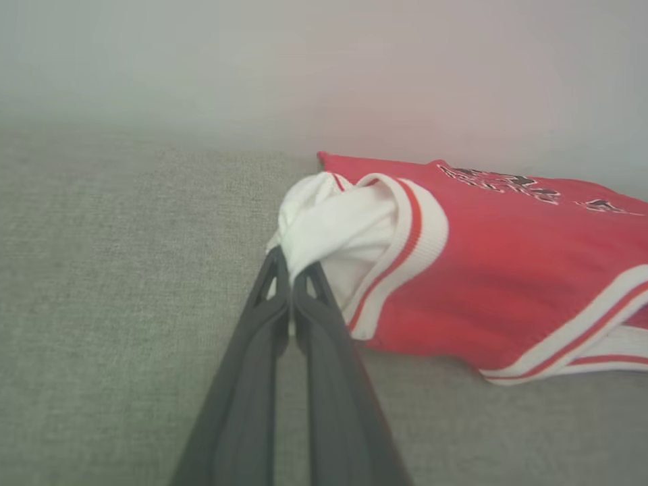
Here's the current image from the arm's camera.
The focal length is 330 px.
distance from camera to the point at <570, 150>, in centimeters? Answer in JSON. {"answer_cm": 45.0}
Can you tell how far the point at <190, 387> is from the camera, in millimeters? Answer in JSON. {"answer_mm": 139}
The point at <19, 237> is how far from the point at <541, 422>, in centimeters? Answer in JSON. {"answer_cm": 28.4}
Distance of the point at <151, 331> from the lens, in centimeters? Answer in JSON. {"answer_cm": 14.9}
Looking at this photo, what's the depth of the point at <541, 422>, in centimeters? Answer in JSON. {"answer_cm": 16.8}
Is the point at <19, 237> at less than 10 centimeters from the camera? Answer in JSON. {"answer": false}
